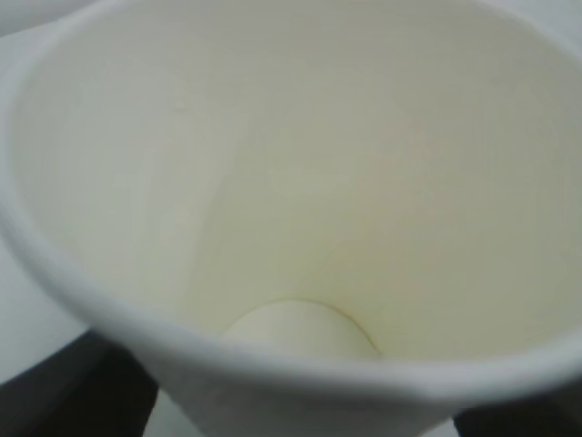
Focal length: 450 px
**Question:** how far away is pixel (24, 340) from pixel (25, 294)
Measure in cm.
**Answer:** 1.9 cm

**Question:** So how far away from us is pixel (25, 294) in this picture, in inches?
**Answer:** 6.5 in

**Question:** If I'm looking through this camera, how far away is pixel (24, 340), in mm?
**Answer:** 154 mm

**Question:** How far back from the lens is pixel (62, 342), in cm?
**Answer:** 15.4 cm

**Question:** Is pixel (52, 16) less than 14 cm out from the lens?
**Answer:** Nope

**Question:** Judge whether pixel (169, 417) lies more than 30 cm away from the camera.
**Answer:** Nope

